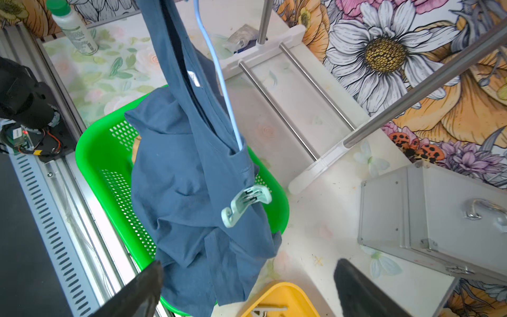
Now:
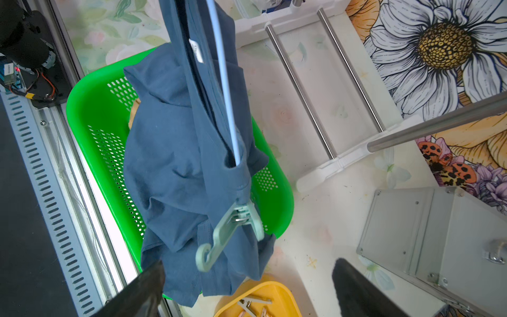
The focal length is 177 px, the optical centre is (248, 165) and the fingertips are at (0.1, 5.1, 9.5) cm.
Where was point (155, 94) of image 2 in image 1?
[154, 128]
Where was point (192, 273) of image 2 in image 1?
[205, 285]
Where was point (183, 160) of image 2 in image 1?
[184, 180]
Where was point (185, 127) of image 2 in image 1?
[183, 151]
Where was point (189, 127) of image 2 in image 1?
[187, 150]
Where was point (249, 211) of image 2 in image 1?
[256, 190]
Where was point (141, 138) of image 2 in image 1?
[145, 167]
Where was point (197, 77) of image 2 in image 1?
[194, 99]
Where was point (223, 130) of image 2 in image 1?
[223, 134]
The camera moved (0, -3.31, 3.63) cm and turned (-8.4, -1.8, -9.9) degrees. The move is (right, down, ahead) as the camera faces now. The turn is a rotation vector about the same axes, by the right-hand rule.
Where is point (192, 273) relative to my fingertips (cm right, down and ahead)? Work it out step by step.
Same point in image 1: (205, 285)
Lens distortion: small
Without the rotation = (205, 285) rotated by (8.4, 1.8, 9.9) degrees = (198, 242)
Disparity in y = 242 - 273 = -31 px
Pixels from centre = 242 - 165 = 77 px
Depth = (focal length · move down - pixels from centre · move ahead) / disparity = (177 · (-3.31) - 77 · 3.63) / (-31) = (-585.87 - 279.51) / (-31) = -865.38 / (-31) = 27.9 cm
Right of the camera ≈ -8.8 cm
Down from the camera ≈ 15.8 cm
From the fingertips = (right, down, depth) - fingertips = (-8.8, 15.8, 27.9) - (0.1, 5.1, 9.5) = (-8.9, 10.7, 18.4) cm
If I closed now, would that point be between the fingertips? no
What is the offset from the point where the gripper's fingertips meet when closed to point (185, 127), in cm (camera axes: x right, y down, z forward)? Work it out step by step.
Same point in image 1: (183, 151)
Lens distortion: small, but non-square pixels can throw off triangulation
Estimated depth ≈ 26.2 cm
Right of the camera ≈ -9.4 cm
Down from the camera ≈ -5.2 cm
From the fingertips = (right, down, depth) - fingertips = (-9.4, -5.2, 26.2) - (0.1, 5.1, 9.5) = (-9.5, -10.3, 16.7) cm
If I closed now, would that point be between the fingertips? no
